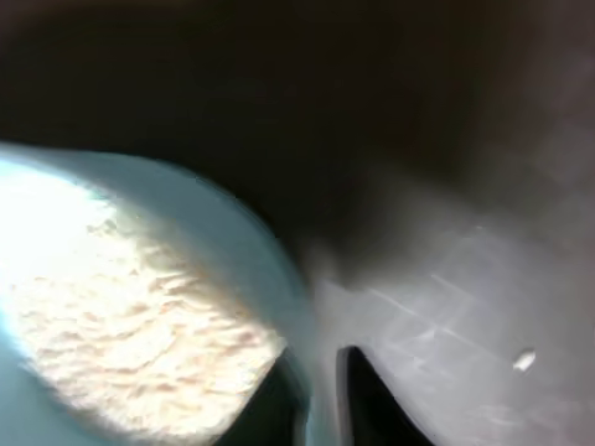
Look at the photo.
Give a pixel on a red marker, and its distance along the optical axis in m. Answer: I can't tell, because I don't see any red marker.
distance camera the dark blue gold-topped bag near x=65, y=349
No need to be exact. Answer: I can't tell, because I don't see any dark blue gold-topped bag.
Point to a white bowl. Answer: x=105, y=311
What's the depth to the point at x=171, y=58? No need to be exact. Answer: 0.10 m.
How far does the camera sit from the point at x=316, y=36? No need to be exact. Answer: 0.09 m.
